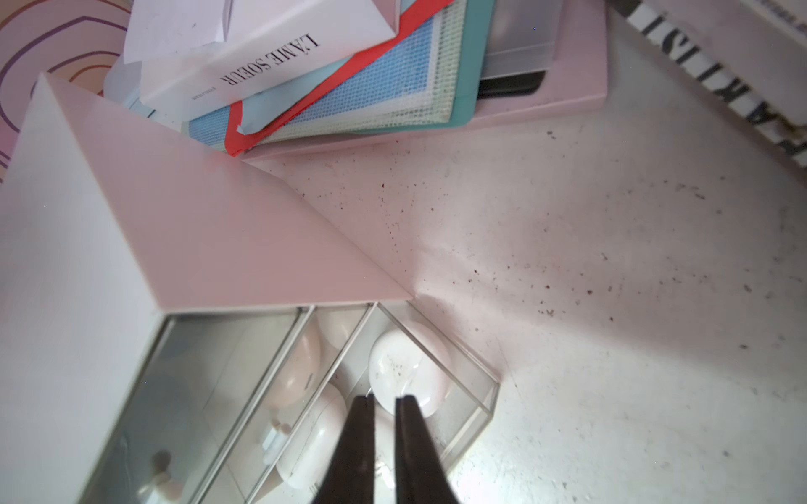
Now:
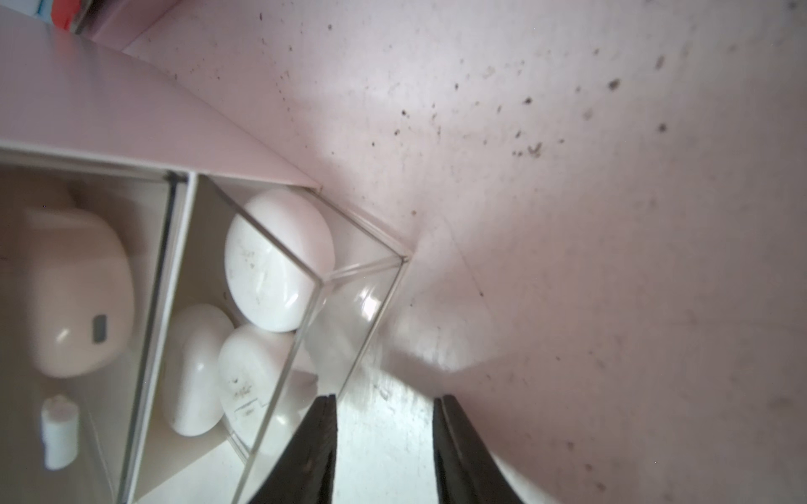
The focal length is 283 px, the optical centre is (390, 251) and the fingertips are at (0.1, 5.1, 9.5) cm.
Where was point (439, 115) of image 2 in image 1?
[497, 279]
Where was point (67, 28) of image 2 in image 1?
[234, 155]
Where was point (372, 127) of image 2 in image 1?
[454, 272]
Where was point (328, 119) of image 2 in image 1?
[424, 259]
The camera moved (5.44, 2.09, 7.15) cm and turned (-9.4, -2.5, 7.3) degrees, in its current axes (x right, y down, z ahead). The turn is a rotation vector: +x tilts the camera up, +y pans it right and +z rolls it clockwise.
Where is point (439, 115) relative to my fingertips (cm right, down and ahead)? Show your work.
In image 1: (497, 279)
Lens distortion: small, but non-square pixels can throw off triangulation
Depth by eye ≈ 9.2 cm
Right of the camera ≈ 1.6 cm
Down from the camera ≈ -4.1 cm
Offset = (right, down, depth) - fingertips = (1.6, -4.1, 9.2) - (0.1, 5.1, 9.5) = (1.5, -9.2, -0.3) cm
Between the fingers? no
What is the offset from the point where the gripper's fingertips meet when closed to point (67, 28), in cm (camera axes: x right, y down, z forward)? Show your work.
In image 1: (234, 155)
Lens distortion: small
Without the rotation = (234, 155) rotated by (9.4, 2.5, -7.3) degrees = (226, 124)
Parallax in x = 226 - 67 = 159 px
Pixels from centre = 226 - 390 = -164 px
Depth = (focal length * move right - pixels from centre * move ahead) / parallax = (283 * 5.44 - (-164) * 7.15) / 159 = (1539.52 - (-1172.6)) / 159 = 2712.12 / 159 = 17.1 cm
Right of the camera ≈ -19.6 cm
Down from the camera ≈ -12.7 cm
Offset = (right, down, depth) - fingertips = (-19.6, -12.7, 17.1) - (0.1, 5.1, 9.5) = (-19.7, -17.8, 7.6) cm
Between the fingers? no
